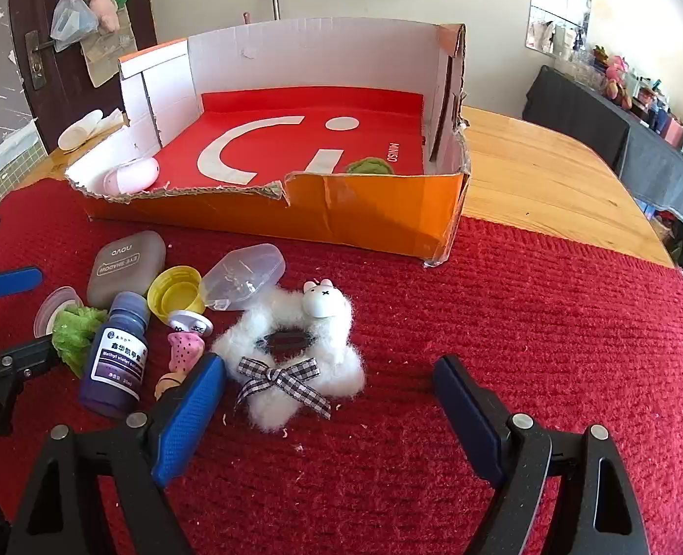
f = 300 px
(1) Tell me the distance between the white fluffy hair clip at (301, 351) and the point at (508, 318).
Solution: 9.9 cm
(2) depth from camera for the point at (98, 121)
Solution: 38.6 cm
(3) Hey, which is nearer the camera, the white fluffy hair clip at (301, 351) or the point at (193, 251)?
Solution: the white fluffy hair clip at (301, 351)
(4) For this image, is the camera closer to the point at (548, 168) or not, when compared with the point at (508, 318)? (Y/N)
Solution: N
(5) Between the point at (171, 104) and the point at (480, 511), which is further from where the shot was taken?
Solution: the point at (171, 104)
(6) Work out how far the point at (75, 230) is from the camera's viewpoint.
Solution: 17.9 cm
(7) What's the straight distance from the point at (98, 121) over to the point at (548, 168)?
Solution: 72.6 cm
